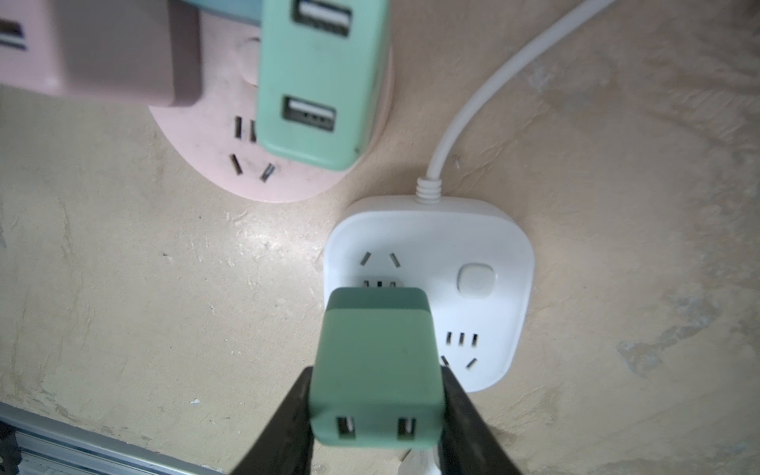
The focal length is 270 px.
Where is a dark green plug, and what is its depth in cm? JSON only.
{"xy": [374, 349], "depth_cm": 8.6}
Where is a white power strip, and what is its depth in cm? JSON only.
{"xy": [436, 230], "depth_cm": 11.6}
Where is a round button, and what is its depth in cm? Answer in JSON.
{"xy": [475, 281], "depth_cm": 12.0}
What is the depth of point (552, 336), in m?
0.165
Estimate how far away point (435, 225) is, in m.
0.116
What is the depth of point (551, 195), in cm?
13.5
